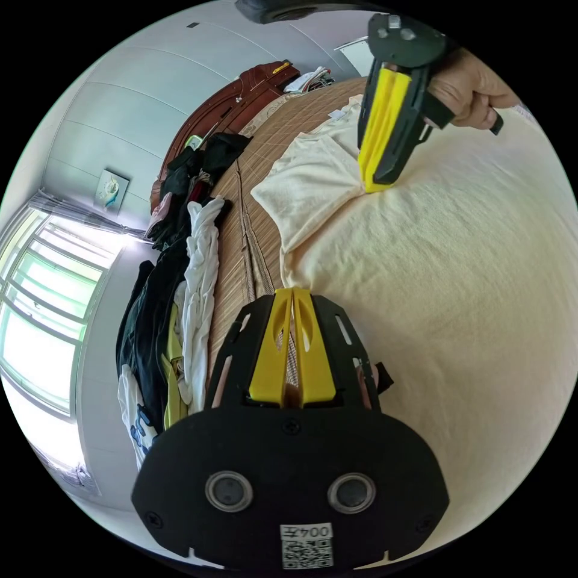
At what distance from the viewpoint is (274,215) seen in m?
0.237

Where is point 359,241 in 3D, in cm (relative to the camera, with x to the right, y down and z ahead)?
(6.3, -4.8, 14.5)

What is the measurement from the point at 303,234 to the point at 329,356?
5.82 inches

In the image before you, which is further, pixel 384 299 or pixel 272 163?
pixel 272 163

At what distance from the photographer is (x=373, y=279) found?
12.6 cm

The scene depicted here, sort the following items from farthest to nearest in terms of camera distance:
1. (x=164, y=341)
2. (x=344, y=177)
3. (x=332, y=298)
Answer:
(x=164, y=341) > (x=344, y=177) > (x=332, y=298)

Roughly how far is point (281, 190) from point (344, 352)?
27.8 cm

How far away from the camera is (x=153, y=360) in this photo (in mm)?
288

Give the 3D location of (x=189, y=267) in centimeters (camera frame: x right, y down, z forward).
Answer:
(-22.2, -5.8, 33.1)

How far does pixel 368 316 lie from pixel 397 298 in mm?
25

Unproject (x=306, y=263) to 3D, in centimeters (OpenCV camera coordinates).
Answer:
(1.6, -3.2, 17.8)

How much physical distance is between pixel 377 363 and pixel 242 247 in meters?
0.285

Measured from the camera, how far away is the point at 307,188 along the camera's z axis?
21.7 cm

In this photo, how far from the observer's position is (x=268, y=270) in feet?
0.757

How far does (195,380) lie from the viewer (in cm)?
26.7

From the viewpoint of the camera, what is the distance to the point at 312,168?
0.228 m

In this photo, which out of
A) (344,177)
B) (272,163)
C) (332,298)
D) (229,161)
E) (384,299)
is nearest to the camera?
(384,299)

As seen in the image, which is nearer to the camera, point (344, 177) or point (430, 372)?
point (430, 372)

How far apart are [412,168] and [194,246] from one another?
0.457 m

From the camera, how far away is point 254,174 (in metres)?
0.449

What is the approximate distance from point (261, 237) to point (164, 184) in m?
1.421

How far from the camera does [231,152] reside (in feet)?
3.075

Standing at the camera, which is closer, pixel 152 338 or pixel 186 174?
pixel 152 338
